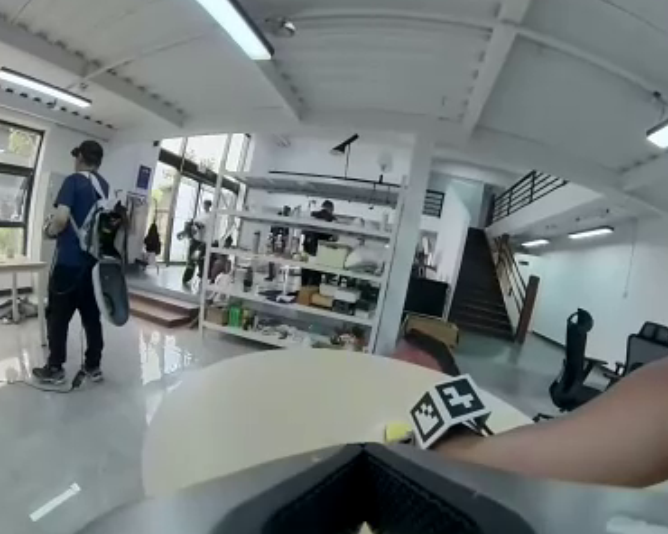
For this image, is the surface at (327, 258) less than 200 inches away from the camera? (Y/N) Y
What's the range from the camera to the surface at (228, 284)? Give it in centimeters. 296.1 centimeters
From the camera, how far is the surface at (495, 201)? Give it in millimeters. 5089 millimeters
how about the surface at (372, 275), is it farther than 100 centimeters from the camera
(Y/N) Y
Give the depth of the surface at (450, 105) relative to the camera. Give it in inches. 98.0 inches
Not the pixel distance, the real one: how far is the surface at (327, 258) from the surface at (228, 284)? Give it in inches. 48.1 inches
